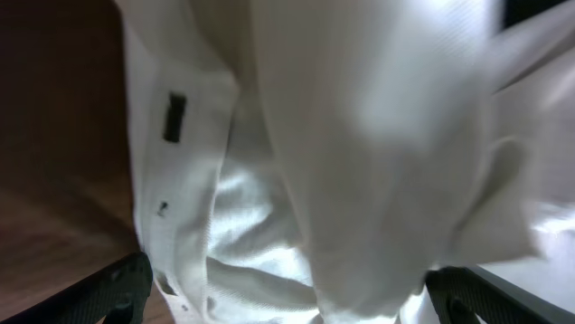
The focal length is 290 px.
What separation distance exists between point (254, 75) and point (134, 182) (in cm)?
5.0

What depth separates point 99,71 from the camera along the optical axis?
3.07 inches

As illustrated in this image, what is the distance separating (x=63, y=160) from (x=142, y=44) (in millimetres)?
41

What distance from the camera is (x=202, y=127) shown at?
87 mm

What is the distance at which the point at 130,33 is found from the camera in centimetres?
7.6

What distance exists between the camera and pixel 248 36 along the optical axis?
0.081m

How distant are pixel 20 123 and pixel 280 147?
71 mm

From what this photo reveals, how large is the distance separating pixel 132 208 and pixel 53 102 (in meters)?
0.037

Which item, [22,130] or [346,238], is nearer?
[22,130]

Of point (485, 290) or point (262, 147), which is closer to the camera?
point (485, 290)

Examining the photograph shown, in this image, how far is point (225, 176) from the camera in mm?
96

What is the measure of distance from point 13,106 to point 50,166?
0.018 meters

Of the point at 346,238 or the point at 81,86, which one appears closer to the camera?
the point at 81,86

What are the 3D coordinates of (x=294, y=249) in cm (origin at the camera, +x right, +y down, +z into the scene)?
(0.3, 3.4, 11.3)

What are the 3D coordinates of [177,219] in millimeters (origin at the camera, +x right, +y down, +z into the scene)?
(-35, 18, 94)

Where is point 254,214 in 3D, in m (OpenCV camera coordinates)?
(-0.012, 0.018, 0.103)

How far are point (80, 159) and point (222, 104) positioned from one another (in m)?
0.044

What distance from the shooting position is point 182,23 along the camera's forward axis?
0.251 ft

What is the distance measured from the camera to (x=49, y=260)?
3.69 inches

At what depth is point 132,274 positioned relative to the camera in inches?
3.34

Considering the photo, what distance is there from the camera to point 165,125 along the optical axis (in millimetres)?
85
